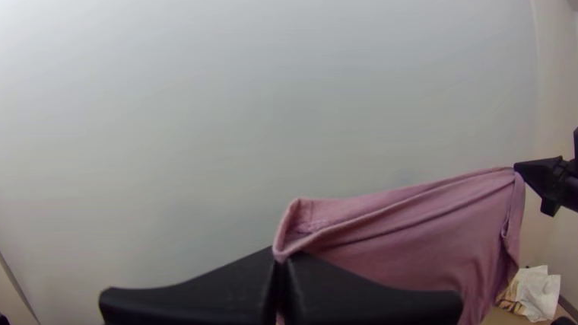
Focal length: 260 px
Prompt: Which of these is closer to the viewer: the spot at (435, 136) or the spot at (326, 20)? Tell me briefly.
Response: The spot at (326, 20), it seems.

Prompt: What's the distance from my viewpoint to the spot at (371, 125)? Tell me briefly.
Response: 18.7 inches or so.

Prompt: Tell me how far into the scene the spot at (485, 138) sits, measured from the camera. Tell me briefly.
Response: 21.4 inches from the camera.

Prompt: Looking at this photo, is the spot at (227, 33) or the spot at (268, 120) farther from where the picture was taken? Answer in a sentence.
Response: It would be the spot at (268, 120).

